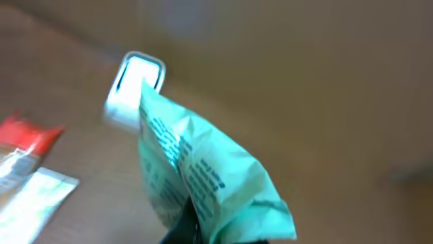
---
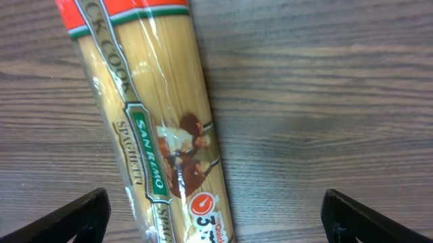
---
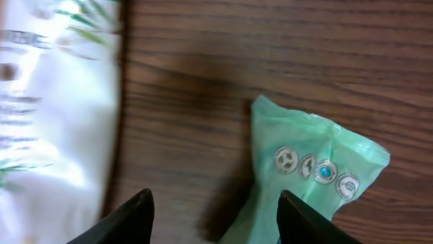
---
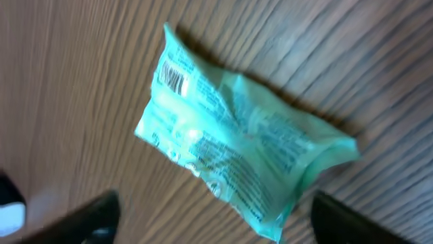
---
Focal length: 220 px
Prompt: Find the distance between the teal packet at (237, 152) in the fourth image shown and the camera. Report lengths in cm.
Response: About 11.3 centimeters.

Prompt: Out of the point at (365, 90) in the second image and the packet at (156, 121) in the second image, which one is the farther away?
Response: The point at (365, 90) in the second image.

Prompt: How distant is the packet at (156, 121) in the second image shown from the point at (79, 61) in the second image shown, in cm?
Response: About 9.1 centimeters.

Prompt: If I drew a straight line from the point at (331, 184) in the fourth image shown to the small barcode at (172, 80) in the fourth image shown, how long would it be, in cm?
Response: About 10.7 centimeters.

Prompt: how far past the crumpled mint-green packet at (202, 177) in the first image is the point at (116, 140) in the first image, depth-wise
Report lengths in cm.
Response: About 38.2 centimeters.

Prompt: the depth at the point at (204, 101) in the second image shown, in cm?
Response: About 15.8 centimeters.

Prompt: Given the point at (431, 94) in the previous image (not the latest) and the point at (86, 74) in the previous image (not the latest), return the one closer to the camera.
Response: The point at (86, 74) in the previous image (not the latest).

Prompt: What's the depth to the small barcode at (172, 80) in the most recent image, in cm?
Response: About 12.6 centimeters.

